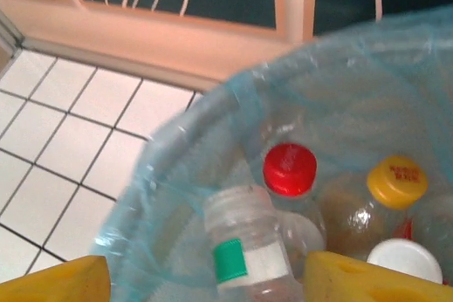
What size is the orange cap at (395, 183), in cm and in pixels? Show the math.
True span ~ 3.4 cm
Opposite edges: (378, 201), (416, 163)
Span in the image = sqrt((416 - 378)**2 + (201 - 163)**2) = 54 px
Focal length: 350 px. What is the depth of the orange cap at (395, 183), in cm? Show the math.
Distance = focal length * true span / span in the image = 350 * 3.4 / 54 = 22.0 cm
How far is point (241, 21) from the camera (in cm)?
41.9
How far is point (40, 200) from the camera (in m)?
0.51
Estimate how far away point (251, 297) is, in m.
0.17
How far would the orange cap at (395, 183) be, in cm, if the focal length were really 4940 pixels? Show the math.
Distance = focal length * true span / span in the image = 4940 * 3.4 / 54 = 311.0 cm
